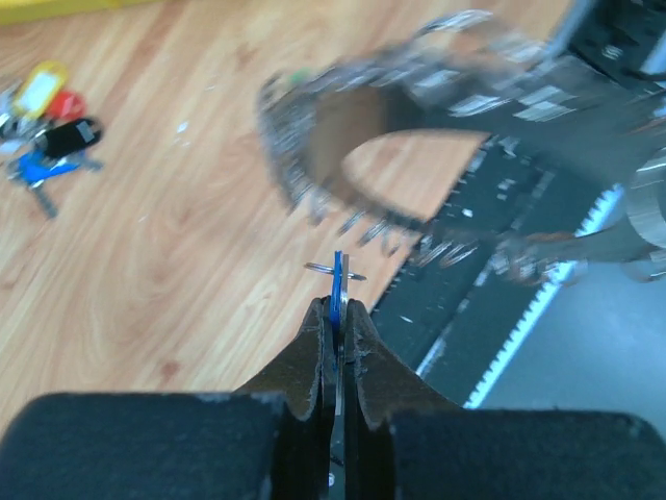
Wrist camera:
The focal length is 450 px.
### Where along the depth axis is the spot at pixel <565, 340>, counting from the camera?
404 millimetres

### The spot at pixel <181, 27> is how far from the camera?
355 millimetres

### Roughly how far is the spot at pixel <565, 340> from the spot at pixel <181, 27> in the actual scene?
422 millimetres

